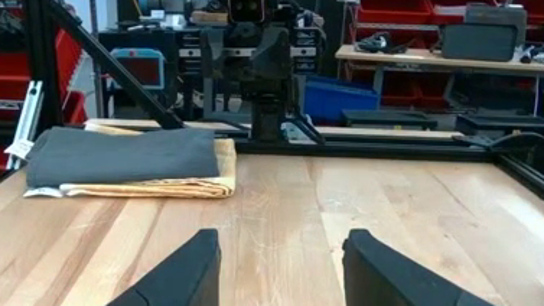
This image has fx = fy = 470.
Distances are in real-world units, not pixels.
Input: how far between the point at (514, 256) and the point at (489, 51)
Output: Approximately 288 cm.
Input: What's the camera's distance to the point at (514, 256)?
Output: The camera is 49 cm from the point at (514, 256).
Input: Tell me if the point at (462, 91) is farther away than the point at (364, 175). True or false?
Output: true
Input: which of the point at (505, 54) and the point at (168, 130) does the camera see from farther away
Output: The point at (505, 54), by depth.
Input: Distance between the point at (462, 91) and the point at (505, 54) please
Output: roughly 50 cm
